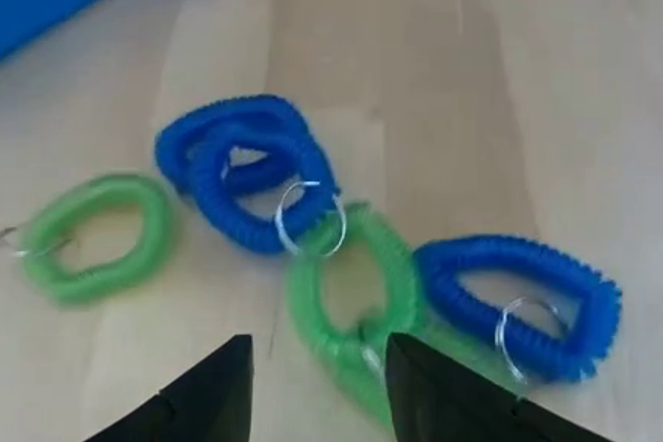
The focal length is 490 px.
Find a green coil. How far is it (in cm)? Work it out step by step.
Position in the image: (123, 188)
Edge pixels: (23, 267), (172, 208)
Size in the image = √((172 - 23)² + (267 - 208)²) = 160 px
True size ≈ 5.6 cm
Depth = focal length · true size / size in the image = 490 · 5.6 / 160 = 17.1 cm
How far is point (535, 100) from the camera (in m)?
0.18
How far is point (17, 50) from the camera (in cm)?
24.3
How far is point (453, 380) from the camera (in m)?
0.08
